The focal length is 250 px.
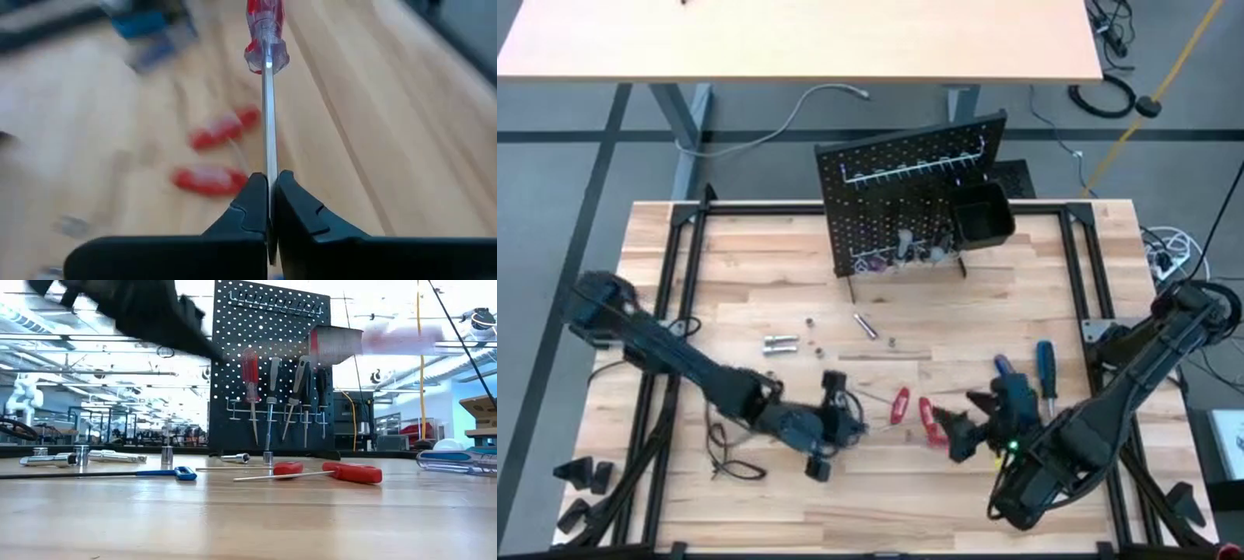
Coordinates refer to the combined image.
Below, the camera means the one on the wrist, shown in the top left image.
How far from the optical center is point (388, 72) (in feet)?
0.854

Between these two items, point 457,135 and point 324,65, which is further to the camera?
point 324,65

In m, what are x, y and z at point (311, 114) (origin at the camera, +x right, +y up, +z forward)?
(0.062, 0.028, 0.255)

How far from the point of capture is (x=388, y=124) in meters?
0.229

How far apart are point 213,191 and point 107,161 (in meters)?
0.149

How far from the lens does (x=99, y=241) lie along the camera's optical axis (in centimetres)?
3.5

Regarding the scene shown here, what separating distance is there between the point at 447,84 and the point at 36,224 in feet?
1.431

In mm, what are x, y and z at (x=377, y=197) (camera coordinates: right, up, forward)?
(99, -43, 197)

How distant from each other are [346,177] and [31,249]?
0.307m

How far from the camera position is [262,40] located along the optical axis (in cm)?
13.3

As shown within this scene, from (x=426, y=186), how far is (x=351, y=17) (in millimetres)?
237

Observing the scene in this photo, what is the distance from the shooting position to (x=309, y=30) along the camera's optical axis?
330mm

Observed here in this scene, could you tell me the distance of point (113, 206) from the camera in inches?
9.86

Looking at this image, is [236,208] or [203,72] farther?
[203,72]

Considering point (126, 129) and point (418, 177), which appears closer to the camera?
point (418, 177)

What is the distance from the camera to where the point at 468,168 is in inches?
7.55

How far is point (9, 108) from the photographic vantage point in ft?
1.310

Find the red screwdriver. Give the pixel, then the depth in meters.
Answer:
[267,35], 0.133 meters
